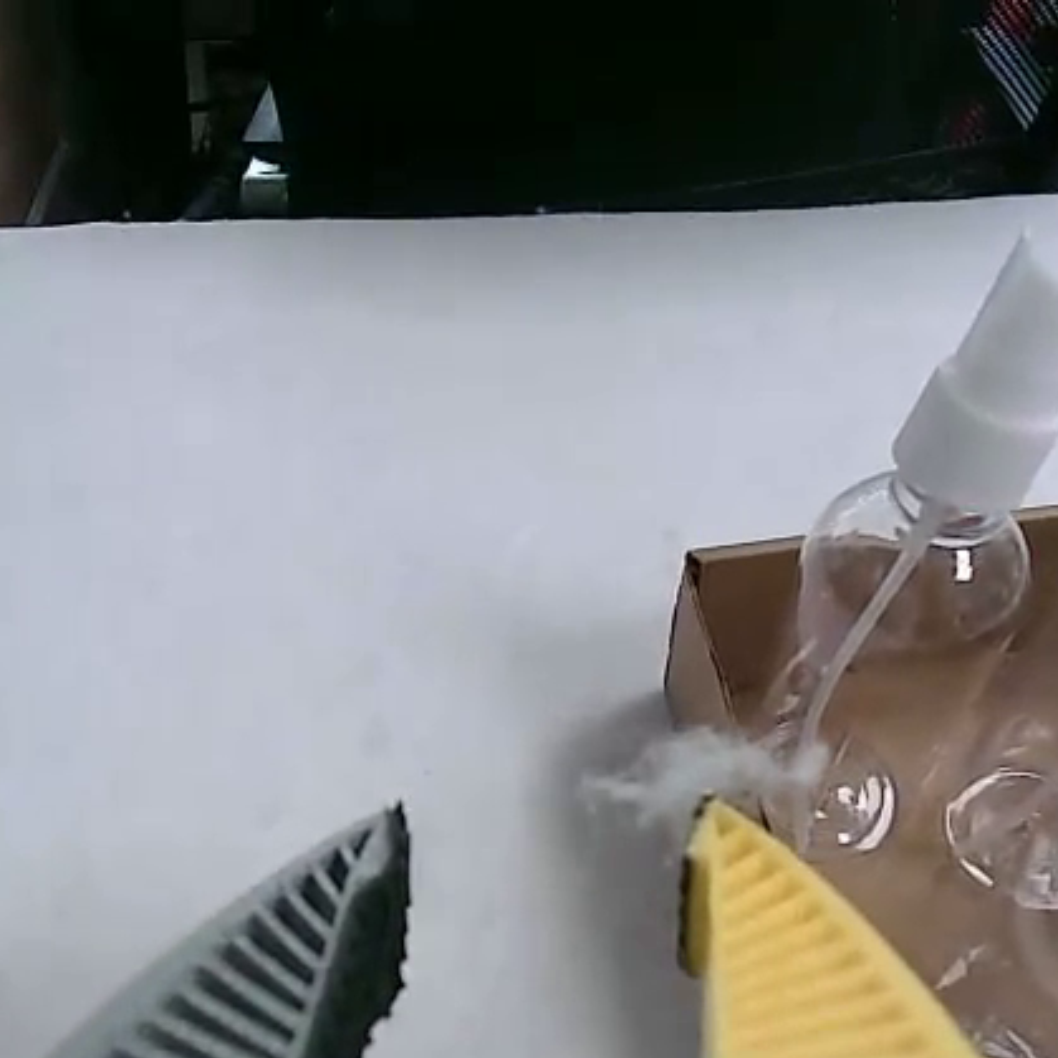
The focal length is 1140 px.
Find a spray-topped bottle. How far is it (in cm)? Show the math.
Location: (912, 566)
Opposite edges: (831, 504), (1029, 573)
Apparent size = √((1029 - 831)² + (573 - 504)²) = 210 px
Actual size ≈ 3.8 cm
Depth = focal length × actual size / apparent size = 1140 × 3.8 / 210 = 20.6 cm
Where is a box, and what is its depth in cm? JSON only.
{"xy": [738, 592], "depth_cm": 26.4}
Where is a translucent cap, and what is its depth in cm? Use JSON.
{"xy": [980, 430], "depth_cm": 18.2}
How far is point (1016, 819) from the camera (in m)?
0.274
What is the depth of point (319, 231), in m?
0.439
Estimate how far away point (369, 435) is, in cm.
36.6
